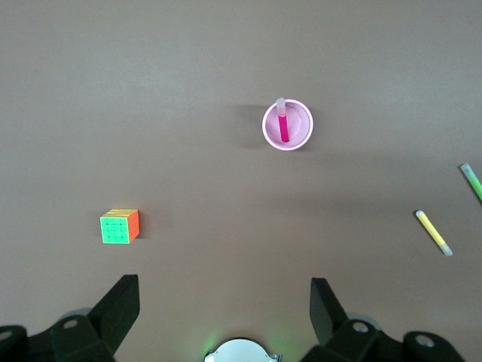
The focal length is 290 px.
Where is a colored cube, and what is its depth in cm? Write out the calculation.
Position in the image: (119, 224)
Edge pixels: (101, 226), (138, 226)
Span in the image = 138 − 101 = 37 px
True span ≈ 7.7 cm
Depth = focal length × true span / span in the image = 290 × 7.7 / 37 = 60.4 cm
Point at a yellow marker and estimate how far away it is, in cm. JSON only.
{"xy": [419, 213], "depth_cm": 63.9}
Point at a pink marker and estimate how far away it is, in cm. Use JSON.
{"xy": [280, 102], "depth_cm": 49.9}
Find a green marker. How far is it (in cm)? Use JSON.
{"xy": [465, 167], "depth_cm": 61.3}
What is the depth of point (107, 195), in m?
0.662
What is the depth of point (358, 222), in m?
0.657
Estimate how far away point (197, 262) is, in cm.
69.2
